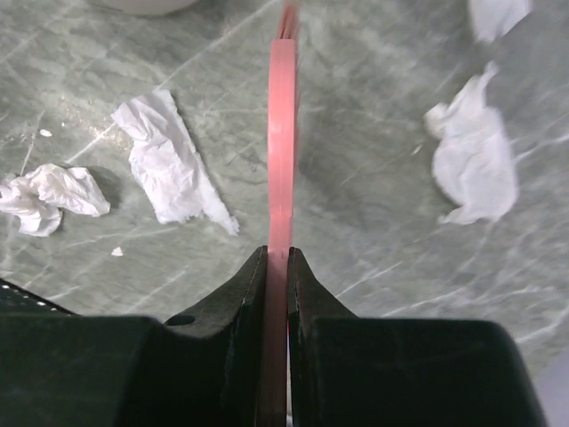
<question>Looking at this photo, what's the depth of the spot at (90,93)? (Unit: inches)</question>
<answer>Close to 10.2 inches.</answer>
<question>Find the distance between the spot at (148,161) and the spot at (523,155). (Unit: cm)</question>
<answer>Approximately 30.4 centimeters.</answer>
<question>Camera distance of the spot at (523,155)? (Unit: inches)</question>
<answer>That's 11.5 inches.</answer>
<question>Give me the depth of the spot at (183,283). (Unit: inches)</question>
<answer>Its depth is about 12.0 inches.</answer>
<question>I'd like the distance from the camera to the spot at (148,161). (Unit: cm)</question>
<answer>Close to 25.9 centimeters.</answer>
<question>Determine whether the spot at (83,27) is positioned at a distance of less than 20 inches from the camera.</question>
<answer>Yes.</answer>
